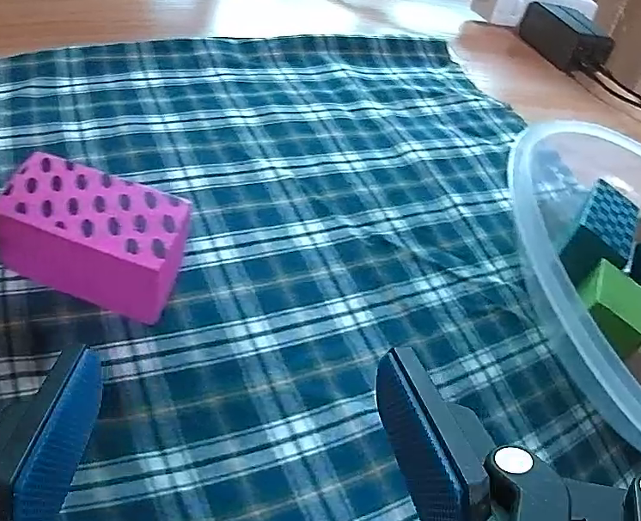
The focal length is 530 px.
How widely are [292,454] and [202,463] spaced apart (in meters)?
0.03

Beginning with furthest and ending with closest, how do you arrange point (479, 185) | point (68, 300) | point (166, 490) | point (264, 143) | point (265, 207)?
point (479, 185), point (264, 143), point (265, 207), point (68, 300), point (166, 490)

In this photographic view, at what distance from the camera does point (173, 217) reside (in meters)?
0.16

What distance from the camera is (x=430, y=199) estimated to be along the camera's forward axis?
24.9cm

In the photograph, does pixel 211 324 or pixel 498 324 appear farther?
pixel 498 324

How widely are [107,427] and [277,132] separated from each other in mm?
161

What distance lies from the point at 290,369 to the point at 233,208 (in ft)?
0.24

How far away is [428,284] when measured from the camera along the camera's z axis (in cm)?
21.4

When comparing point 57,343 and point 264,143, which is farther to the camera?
point 264,143

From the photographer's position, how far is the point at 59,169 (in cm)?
15.8

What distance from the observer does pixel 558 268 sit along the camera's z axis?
0.611ft

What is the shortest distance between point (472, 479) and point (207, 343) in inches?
4.48

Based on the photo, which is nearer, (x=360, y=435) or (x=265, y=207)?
(x=360, y=435)

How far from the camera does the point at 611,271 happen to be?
8.17 inches

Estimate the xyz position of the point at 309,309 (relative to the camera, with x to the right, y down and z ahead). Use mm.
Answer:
(-4, 18, 192)

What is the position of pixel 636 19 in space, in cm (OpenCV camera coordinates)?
(67.1, -46.3, 86.4)

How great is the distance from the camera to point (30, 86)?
22.4 cm

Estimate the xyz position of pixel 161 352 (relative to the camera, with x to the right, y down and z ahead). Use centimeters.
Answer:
(-5.1, 3.0, 16.4)

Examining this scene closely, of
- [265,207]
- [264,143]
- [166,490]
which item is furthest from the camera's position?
[264,143]

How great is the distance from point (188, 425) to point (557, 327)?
13.3 centimetres

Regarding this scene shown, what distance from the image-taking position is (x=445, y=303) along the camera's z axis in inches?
8.29

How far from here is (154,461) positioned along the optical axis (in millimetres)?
141

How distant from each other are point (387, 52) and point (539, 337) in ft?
0.70
